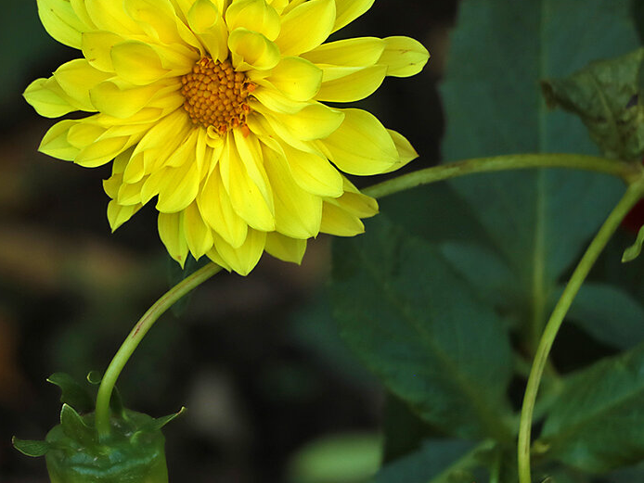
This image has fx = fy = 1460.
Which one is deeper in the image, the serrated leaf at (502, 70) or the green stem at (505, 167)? the serrated leaf
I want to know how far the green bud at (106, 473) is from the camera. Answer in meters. 0.305 meters
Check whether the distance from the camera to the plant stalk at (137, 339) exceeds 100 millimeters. yes
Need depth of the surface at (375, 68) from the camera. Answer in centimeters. 31.1 centimeters
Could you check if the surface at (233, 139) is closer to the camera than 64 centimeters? yes
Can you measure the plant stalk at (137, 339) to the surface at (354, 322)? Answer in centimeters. 6.8 centimeters
